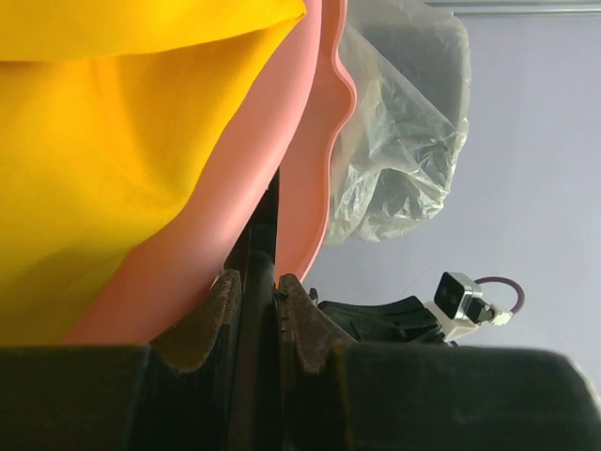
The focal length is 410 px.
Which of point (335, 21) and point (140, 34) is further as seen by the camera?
point (335, 21)

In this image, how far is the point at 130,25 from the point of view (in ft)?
0.20

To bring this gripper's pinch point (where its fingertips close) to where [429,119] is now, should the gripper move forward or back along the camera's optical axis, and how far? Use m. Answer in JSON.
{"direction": "forward", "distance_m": 0.244}

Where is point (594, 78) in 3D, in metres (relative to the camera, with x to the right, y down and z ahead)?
(0.576, -0.289, 0.849)

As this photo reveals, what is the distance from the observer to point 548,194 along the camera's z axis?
0.88m

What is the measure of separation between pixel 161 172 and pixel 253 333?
0.05 m

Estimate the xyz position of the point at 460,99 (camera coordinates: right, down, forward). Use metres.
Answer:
(0.150, -0.119, 0.398)

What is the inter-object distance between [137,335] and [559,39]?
1003mm

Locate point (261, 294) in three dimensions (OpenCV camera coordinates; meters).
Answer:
(-0.012, 0.022, 0.126)

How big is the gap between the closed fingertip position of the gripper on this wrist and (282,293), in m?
0.04

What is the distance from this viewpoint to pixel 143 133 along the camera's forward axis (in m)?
0.08

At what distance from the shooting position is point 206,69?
0.281 feet

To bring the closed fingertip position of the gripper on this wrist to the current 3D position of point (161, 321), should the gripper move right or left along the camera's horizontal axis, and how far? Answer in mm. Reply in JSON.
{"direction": "left", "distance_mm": 24}

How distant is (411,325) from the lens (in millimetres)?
422

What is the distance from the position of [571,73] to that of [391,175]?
670mm

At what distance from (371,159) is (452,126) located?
0.09 m

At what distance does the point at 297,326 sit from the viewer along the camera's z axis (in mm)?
90

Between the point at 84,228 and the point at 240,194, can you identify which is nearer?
the point at 84,228

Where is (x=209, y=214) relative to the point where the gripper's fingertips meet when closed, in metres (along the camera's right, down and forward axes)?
(-0.011, -0.022, -0.027)

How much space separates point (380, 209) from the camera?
0.44 metres

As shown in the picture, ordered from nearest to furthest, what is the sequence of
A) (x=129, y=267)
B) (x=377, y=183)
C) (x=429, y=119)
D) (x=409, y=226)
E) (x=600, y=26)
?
(x=129, y=267), (x=429, y=119), (x=377, y=183), (x=409, y=226), (x=600, y=26)

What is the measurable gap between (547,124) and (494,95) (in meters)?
0.12

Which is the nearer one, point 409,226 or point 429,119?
point 429,119

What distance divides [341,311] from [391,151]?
0.535 ft

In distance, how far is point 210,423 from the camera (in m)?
0.06

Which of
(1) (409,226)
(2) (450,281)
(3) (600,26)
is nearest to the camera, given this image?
(2) (450,281)

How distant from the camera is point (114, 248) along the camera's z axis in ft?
0.27
